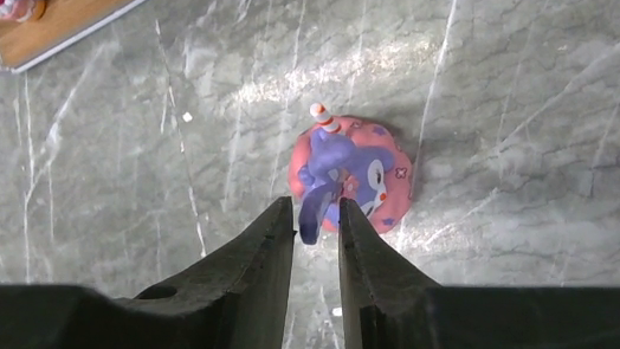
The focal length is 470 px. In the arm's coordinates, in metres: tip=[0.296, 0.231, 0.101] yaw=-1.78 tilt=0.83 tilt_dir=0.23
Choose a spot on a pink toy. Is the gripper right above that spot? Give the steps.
Pink toy: pixel (349, 157)
Going straight down, the gripper lands at: (314, 210)
Offset right in the picture ≈ -0.001 m
Offset up in the picture ≈ 0.013 m
Picture right, in the arm's axes = (cos(yaw), sin(yaw)) = (cos(-1.78), sin(-1.78)) = (-0.208, -0.978)
Picture up, in the arm's axes = (-sin(yaw), cos(yaw)) = (0.978, -0.208)
Move = offset right × picture right + offset up × picture up = -0.001 × (-0.208, -0.978) + 0.013 × (0.978, -0.208) = (0.013, -0.002) m
New position = tip + move = (0.296, 0.231) + (0.013, -0.002) = (0.309, 0.229) m
Distance to move = √(0.013² + (-0.002)²) = 0.013 m
Lined up (within 0.02 m)? 0.013 < 0.02, so yes
